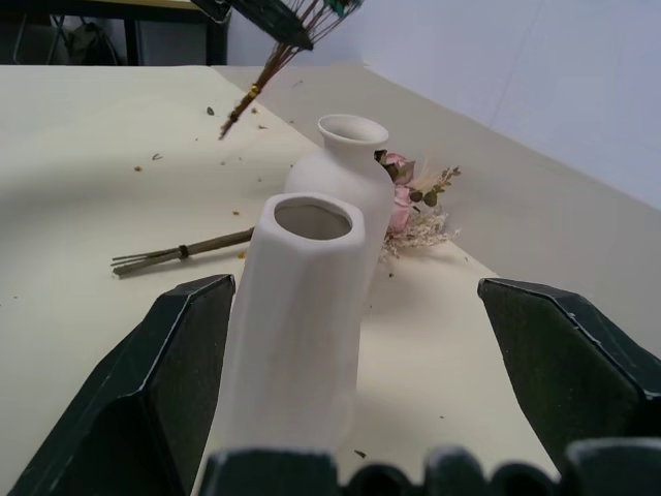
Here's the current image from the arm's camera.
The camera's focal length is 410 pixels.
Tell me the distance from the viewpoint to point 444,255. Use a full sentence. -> The z-distance from the camera to point 444,255 is 41.0 cm.
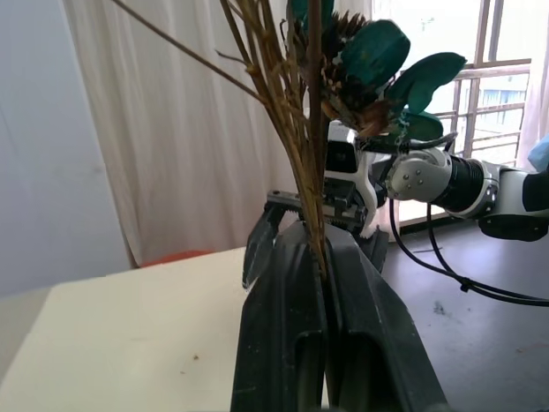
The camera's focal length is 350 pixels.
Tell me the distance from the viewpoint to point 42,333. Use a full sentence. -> The z-distance from the camera to point 42,333 is 48.4 cm.
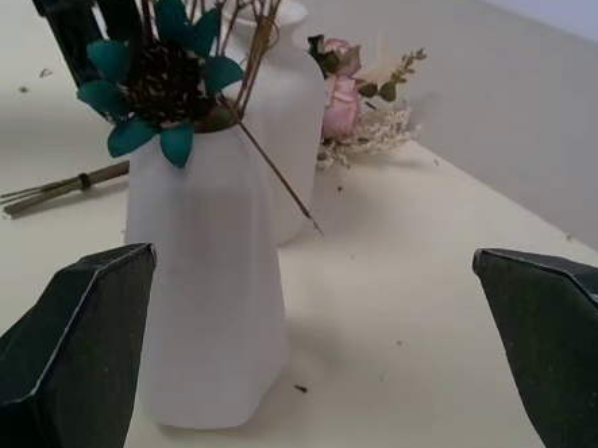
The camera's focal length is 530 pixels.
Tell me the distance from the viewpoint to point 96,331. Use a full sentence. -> The z-distance from the camera to point 96,331 is 7.1 cm.
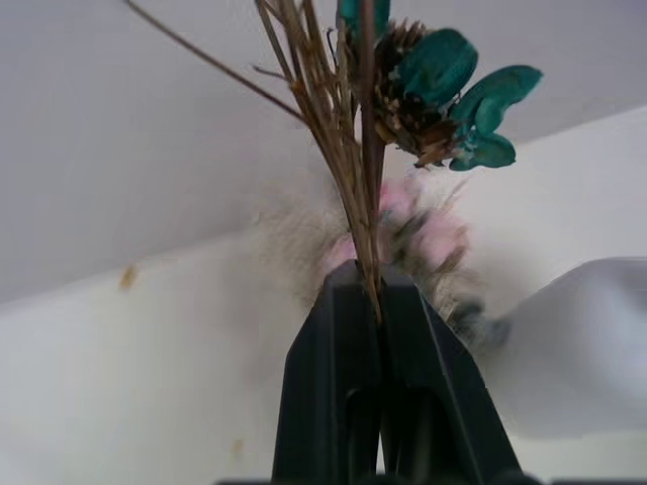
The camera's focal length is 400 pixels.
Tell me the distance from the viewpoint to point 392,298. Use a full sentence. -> The z-distance from the camera to point 392,298 is 7.4 cm.
